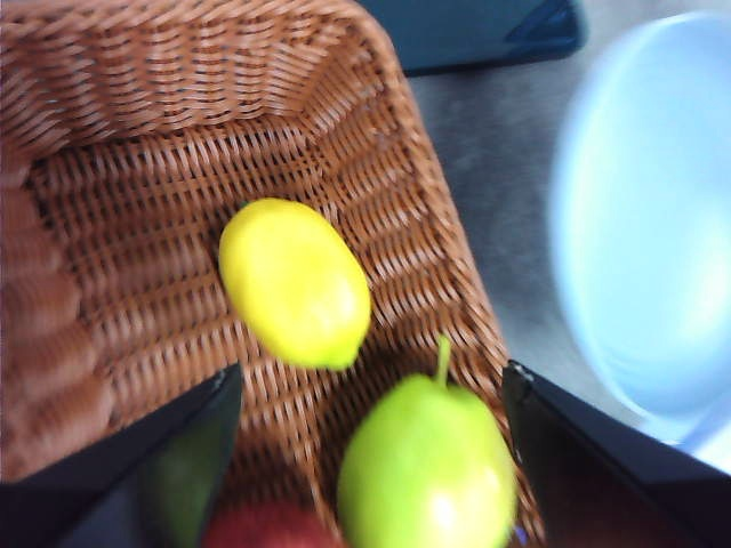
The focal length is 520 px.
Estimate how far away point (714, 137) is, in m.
0.31
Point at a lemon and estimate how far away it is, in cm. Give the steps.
Pixel: (294, 284)
Endpoints: (242, 209), (352, 363)
Apparent span = sqrt((352 - 242)**2 + (363 - 209)**2) = 189 px
True span ~ 8.0 cm
Depth = focal length * true span / apparent span = 520 * 8.0 / 189 = 22.0 cm
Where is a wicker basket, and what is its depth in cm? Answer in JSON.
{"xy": [136, 148], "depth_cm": 23.7}
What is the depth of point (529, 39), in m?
0.37
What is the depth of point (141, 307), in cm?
22.6
